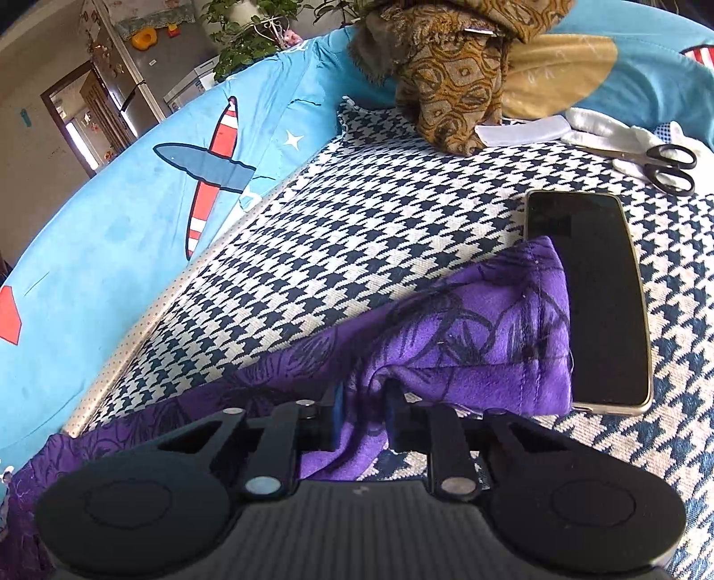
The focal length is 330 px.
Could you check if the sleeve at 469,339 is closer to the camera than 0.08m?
no
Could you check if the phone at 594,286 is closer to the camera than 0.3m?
yes
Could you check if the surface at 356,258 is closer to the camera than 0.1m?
no
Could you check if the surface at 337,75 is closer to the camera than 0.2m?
no
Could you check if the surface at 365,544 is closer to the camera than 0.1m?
yes
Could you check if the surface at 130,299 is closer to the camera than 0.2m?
no
